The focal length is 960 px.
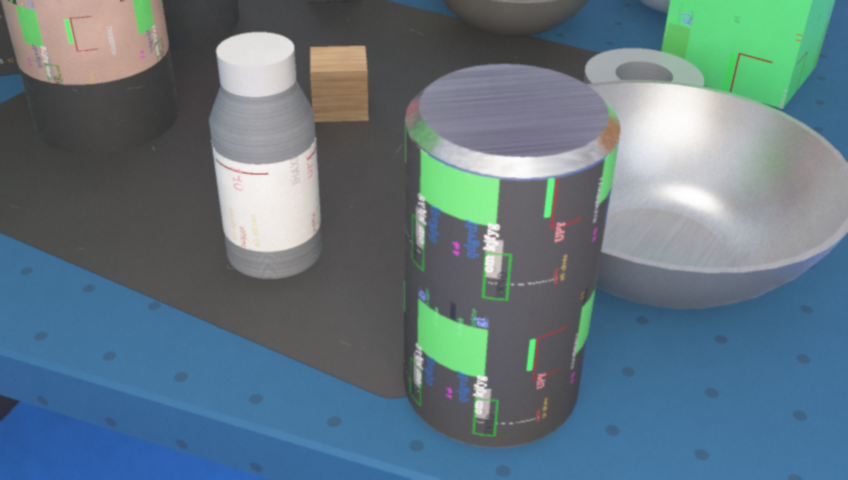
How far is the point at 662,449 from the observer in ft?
1.132

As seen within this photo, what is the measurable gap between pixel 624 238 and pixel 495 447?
14.1cm

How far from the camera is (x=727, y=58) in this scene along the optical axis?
549 millimetres

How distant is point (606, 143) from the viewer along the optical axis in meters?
0.282

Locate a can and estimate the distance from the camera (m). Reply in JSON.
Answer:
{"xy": [502, 248], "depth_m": 0.285}

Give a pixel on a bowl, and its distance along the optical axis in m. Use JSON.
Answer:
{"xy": [714, 196], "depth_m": 0.456}

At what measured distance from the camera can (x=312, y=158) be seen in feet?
1.306

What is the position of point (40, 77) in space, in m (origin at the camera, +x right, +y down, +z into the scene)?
(-0.189, -0.080, 0.473)

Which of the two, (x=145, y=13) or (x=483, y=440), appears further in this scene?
(x=145, y=13)

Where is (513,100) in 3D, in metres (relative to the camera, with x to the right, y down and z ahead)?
(0.028, -0.043, 0.297)

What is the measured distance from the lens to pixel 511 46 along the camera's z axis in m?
0.605

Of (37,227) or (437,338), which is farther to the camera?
(37,227)

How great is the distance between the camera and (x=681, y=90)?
18.21 inches

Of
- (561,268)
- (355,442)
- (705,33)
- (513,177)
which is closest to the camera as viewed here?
(513,177)

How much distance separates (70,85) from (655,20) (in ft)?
1.235

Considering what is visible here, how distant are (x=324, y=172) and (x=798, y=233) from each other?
0.226 m

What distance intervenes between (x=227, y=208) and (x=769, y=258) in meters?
0.234

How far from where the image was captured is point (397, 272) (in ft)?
1.386

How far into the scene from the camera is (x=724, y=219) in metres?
0.449
